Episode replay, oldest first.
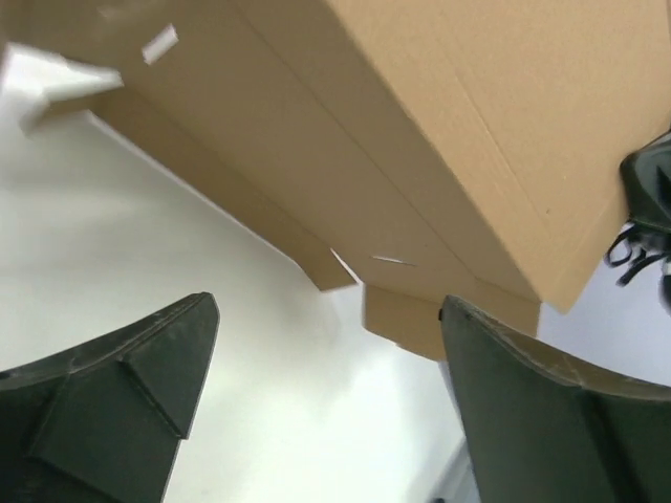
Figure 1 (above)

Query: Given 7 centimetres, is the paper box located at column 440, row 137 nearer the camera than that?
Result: no
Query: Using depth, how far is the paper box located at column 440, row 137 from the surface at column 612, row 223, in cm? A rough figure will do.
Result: Best guess: 19 centimetres.
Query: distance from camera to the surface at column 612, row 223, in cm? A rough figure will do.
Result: 29 centimetres or so.
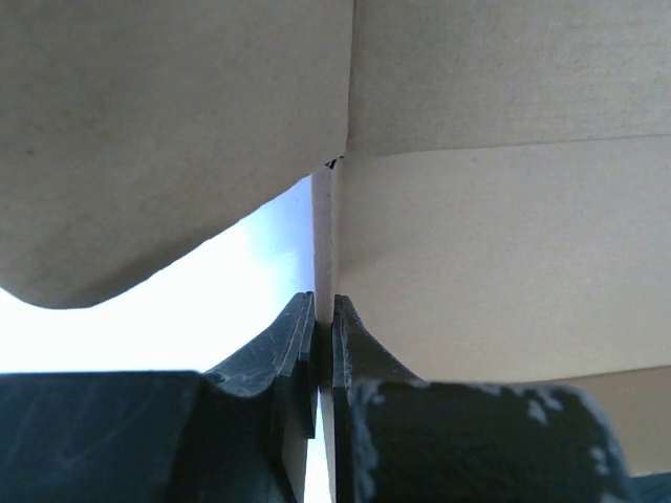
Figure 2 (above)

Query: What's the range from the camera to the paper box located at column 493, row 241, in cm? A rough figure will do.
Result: 18 centimetres, roughly.
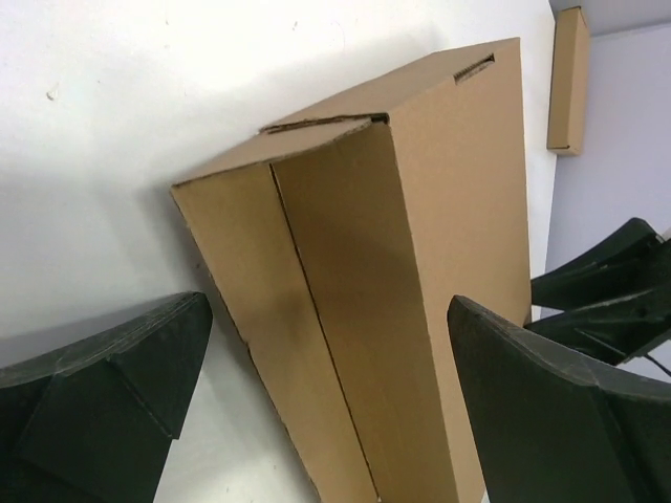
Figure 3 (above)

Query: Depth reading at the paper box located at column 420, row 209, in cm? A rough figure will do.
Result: I'd say 15 centimetres.
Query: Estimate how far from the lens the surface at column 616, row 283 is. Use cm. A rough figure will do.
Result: Maybe 35 centimetres.
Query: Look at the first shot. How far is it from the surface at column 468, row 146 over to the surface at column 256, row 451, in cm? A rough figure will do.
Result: They're about 31 centimetres apart.
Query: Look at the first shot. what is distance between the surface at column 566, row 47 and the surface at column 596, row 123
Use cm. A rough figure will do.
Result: It comes to 5 centimetres.
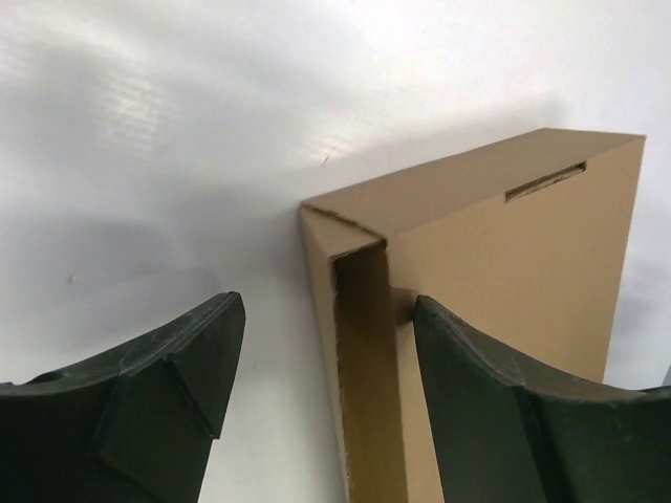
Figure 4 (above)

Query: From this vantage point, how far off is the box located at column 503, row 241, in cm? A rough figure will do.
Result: It's 17 centimetres away.
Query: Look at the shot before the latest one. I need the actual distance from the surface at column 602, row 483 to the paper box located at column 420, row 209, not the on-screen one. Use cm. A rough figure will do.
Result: approx 11 centimetres
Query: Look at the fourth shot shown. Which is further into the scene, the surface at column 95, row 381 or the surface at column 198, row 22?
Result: I'd go with the surface at column 198, row 22.
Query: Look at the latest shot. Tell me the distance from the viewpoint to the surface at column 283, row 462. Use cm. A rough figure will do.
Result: Depth: 22 centimetres.
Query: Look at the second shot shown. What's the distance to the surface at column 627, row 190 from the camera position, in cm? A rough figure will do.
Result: It's roughly 17 centimetres from the lens.
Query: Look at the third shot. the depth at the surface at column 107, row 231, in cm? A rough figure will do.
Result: Somewhere near 13 centimetres.
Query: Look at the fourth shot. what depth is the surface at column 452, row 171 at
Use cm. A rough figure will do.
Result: Looks like 20 centimetres.
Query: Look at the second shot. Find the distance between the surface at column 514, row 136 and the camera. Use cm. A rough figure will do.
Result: Looks like 15 centimetres.
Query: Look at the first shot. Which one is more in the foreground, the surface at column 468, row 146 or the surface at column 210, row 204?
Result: That would be the surface at column 468, row 146.
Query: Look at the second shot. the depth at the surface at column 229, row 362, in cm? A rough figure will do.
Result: Close to 8 centimetres.
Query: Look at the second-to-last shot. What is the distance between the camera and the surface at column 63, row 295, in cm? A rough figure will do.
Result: Maybe 12 centimetres.
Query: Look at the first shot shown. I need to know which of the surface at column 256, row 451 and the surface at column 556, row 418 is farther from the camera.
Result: It would be the surface at column 256, row 451.
